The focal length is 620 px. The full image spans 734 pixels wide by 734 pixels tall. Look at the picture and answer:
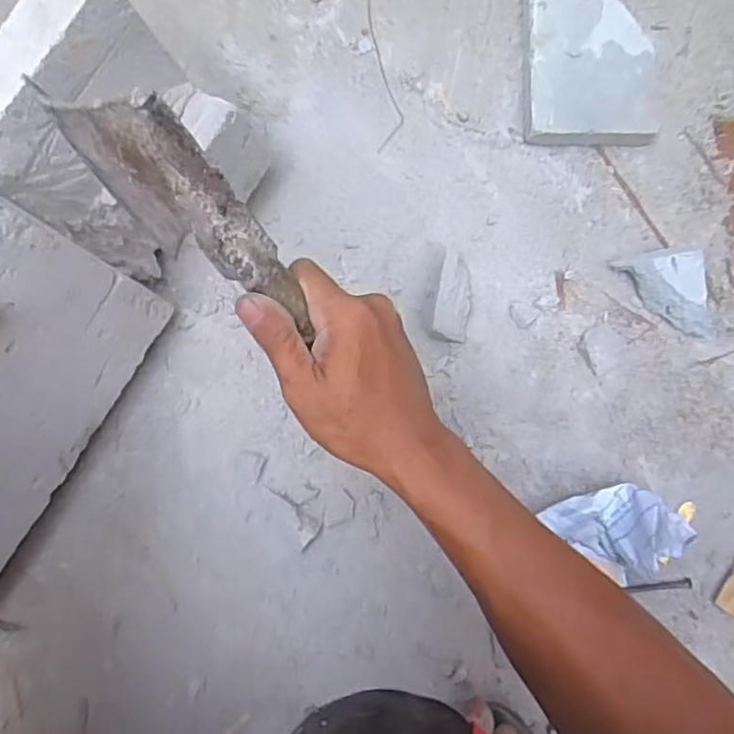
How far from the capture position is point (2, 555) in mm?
514

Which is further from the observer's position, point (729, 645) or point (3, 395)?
point (729, 645)

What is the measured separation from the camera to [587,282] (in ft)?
1.940

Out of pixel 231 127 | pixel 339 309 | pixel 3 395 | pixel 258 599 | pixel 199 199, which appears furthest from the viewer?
pixel 258 599

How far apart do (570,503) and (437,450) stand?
26.1 cm

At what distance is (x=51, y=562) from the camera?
21.96 inches

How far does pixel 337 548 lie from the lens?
569 millimetres

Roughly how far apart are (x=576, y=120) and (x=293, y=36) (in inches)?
11.24

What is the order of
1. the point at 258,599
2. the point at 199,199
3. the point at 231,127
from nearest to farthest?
1. the point at 199,199
2. the point at 231,127
3. the point at 258,599

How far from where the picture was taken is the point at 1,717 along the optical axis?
546 mm

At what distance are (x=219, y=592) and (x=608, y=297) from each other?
449 millimetres

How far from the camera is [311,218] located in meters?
0.593

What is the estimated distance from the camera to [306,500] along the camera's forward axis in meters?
0.569

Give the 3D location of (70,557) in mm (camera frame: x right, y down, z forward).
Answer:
(-270, 173, 561)

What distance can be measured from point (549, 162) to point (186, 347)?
0.387 meters

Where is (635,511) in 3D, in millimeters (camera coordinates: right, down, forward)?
(225, 121, 540)

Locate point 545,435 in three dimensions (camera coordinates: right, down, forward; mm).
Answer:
(162, 62, 579)

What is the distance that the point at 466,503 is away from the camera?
340mm

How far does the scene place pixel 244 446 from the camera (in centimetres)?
57.1

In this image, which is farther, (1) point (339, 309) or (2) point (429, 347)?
(2) point (429, 347)

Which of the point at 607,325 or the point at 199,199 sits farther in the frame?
the point at 607,325

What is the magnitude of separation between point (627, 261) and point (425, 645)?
39.4cm

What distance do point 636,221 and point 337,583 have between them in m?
0.437
